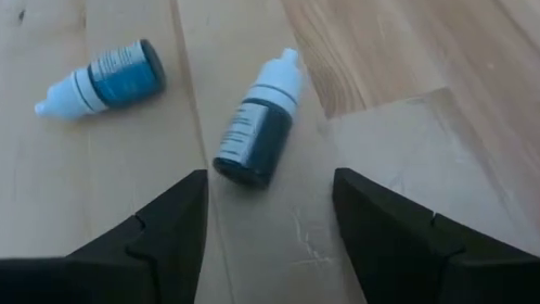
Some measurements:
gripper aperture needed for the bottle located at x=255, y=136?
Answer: 16 millimeters
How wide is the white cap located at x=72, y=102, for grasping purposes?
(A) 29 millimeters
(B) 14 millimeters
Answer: B
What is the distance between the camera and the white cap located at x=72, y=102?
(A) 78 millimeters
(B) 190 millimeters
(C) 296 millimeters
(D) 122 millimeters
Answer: D
